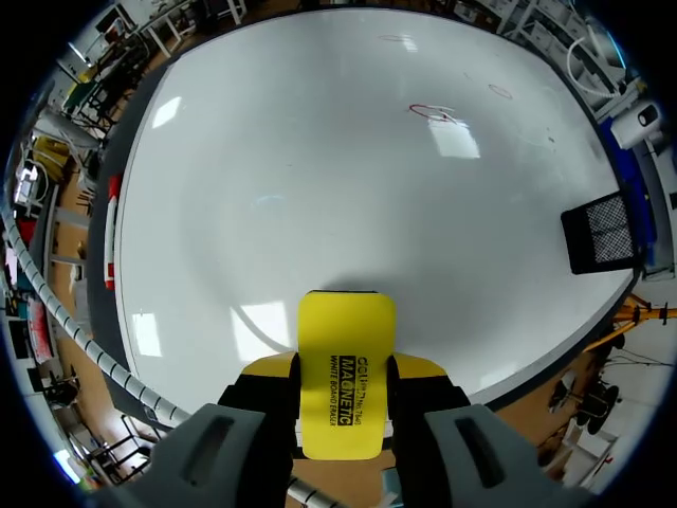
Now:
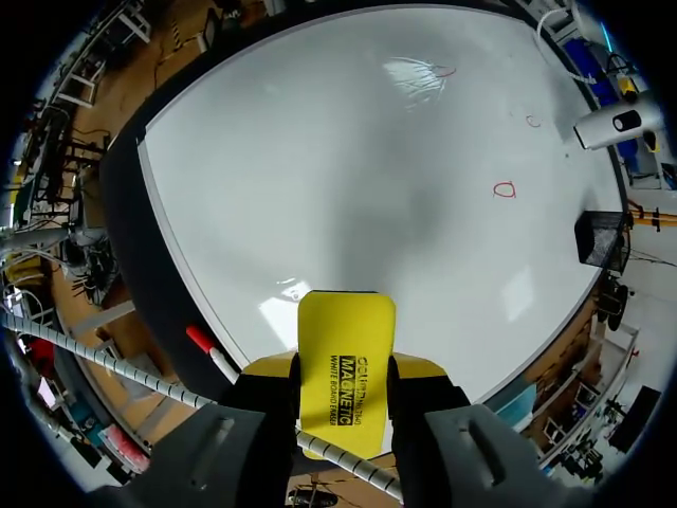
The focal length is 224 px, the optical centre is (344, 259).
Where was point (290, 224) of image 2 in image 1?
[206, 106]
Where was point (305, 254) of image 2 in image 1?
[200, 125]
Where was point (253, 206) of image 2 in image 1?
[196, 97]
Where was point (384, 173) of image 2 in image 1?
[289, 79]
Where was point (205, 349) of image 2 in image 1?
[110, 196]
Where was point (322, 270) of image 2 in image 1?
[202, 136]
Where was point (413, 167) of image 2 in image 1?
[316, 78]
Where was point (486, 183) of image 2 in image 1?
[399, 100]
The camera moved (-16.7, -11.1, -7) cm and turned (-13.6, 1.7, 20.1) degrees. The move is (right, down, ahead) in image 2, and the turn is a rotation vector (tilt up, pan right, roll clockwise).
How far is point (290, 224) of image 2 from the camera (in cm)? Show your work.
Match in image 1: (206, 106)
Lens distortion: too large to triangulate
Estimated depth ≈ 19.8 cm
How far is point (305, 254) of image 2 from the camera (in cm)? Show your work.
Match in image 1: (200, 125)
Lens distortion: too large to triangulate
Estimated depth ≈ 20.2 cm
